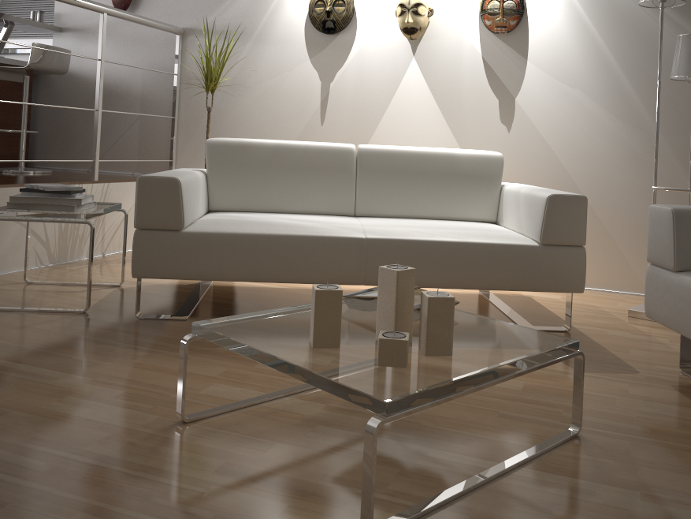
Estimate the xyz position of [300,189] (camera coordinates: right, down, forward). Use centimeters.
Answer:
(-21, -33, 326)

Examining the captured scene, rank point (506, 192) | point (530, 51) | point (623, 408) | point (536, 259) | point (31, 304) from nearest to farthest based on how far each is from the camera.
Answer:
point (623, 408) < point (536, 259) < point (31, 304) < point (506, 192) < point (530, 51)

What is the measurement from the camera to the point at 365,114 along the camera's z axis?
13.9ft

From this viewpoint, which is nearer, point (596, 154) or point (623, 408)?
point (623, 408)

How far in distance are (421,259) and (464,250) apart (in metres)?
0.17

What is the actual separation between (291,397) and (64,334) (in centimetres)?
101

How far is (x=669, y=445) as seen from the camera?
1.87 m

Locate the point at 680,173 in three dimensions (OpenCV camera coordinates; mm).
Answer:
(1783, -454, 3622)

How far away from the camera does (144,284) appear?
3.49 meters

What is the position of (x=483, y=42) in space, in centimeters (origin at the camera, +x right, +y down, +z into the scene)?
(81, -126, 390)

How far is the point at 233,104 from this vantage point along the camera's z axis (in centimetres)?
457

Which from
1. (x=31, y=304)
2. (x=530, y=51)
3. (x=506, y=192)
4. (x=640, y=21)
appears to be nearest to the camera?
(x=31, y=304)

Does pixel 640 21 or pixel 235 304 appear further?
pixel 640 21

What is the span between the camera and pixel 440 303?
64.4 inches

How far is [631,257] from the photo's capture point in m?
3.78

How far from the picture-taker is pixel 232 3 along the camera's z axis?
176 inches

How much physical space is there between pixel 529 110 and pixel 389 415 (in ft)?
9.53

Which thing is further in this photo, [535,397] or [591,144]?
[591,144]

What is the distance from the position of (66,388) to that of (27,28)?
3843 millimetres

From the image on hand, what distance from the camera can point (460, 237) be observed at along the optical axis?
9.09ft

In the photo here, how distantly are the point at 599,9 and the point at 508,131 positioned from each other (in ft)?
2.77

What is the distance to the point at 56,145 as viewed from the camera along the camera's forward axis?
204 inches

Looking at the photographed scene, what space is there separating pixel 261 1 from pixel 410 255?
2517 millimetres
